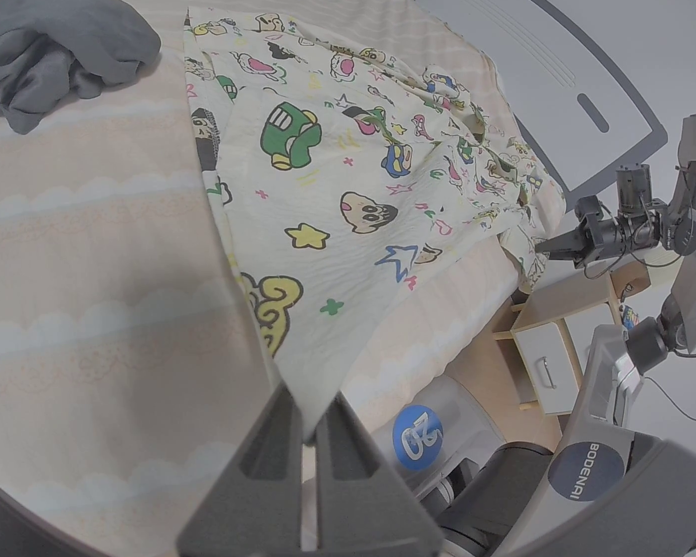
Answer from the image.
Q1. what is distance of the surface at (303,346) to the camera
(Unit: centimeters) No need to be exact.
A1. About 8 centimeters from the camera.

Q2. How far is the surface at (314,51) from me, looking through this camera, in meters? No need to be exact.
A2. Somewhere near 0.24 meters.

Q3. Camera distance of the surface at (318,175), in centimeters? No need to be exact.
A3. Close to 15 centimeters.

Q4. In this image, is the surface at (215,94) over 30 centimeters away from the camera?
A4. No

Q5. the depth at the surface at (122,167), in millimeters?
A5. Depth: 111 millimeters.

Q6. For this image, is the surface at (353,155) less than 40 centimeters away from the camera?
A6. Yes

